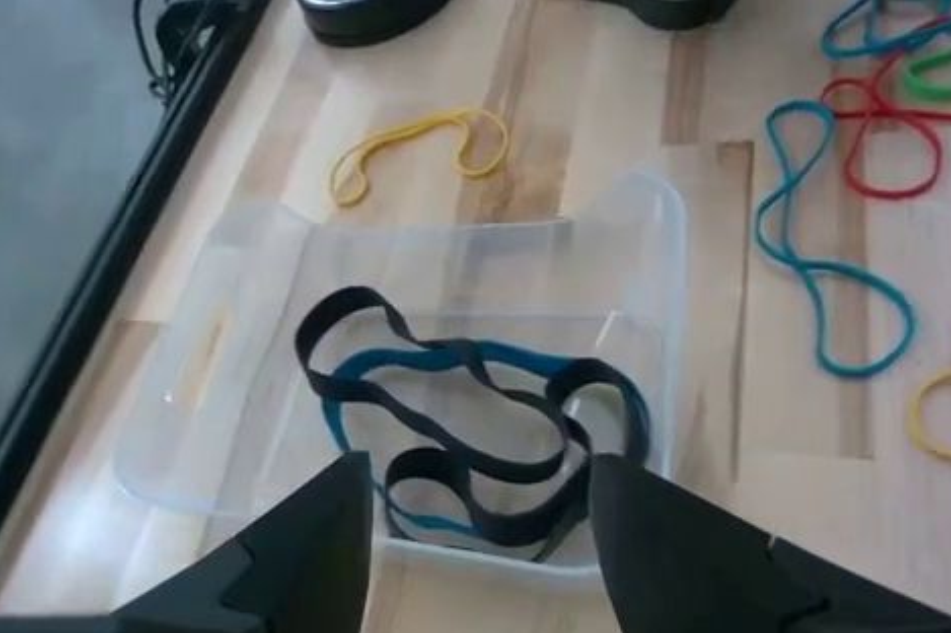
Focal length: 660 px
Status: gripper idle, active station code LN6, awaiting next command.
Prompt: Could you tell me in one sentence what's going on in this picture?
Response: A gripper's two dark jaws reach toward a clear plastic container holding black and blue bands on a wooden surface, with more colourful rubber bands scattered around it.

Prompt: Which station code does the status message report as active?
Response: LN6

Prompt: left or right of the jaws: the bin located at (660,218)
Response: right

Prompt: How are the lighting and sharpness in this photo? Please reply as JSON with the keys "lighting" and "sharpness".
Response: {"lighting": "fairly bright and soft", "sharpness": "slightly soft, but objects are easy to make out"}

